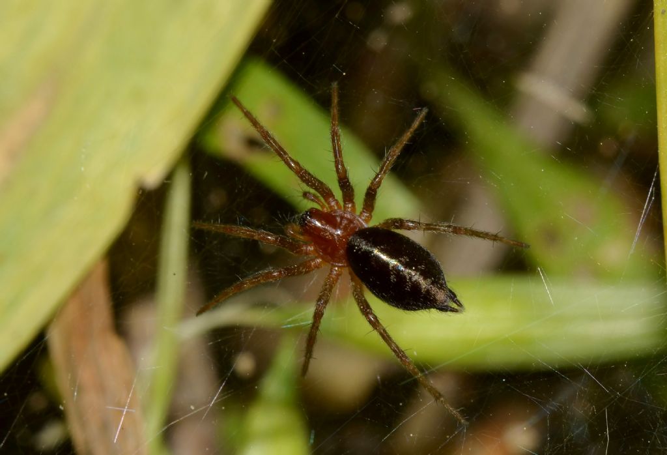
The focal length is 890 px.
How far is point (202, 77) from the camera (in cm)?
3.2
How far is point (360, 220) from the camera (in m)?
0.039
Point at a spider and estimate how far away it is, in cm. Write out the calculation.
Location: (356, 246)
Edges: (233, 102), (466, 422)
Apparent size = √((466 − 233)² + (422 − 102)²) = 396 px
Real size ≈ 1.6 cm
Distance from the camera = focal length × real size ÷ apparent size = 890 × 1.6 ÷ 396 = 3.6 cm
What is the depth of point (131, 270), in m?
0.037
